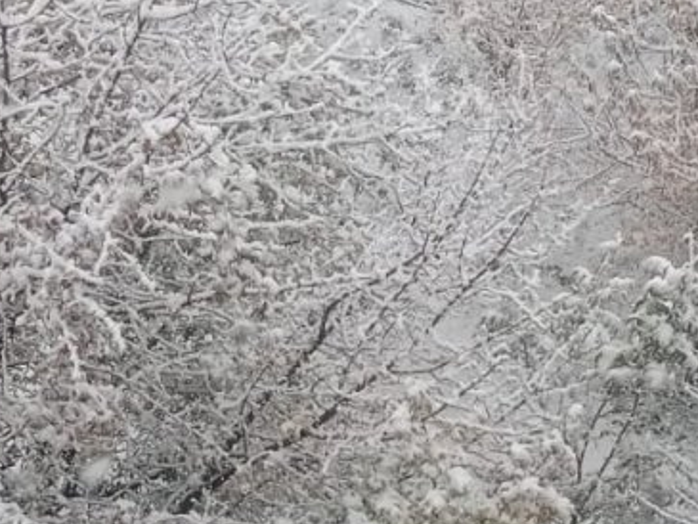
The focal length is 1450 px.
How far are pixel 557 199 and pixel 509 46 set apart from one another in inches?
63.7

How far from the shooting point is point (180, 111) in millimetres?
7119

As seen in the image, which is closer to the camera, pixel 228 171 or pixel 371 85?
pixel 228 171

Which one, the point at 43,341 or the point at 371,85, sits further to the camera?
the point at 371,85

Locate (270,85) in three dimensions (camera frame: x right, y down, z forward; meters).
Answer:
(-0.42, -0.96, 8.01)

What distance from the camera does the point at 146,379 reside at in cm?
790

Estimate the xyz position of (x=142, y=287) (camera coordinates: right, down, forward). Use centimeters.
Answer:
(-108, 14, 763)

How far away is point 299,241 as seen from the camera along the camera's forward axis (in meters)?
8.75

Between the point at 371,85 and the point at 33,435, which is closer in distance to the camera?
the point at 33,435

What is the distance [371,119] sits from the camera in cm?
878

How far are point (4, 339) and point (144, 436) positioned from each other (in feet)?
3.78

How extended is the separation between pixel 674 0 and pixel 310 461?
632cm

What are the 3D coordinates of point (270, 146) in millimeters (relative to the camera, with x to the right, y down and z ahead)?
(-409, -601, 7688)

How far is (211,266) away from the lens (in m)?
7.82

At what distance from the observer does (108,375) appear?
7.79m

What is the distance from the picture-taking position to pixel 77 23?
779 centimetres

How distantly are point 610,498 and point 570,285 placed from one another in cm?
183

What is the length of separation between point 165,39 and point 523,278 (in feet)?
11.8

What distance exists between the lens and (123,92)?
25.5 feet

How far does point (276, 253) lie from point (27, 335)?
1.69 m

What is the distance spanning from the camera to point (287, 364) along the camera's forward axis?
7907 millimetres
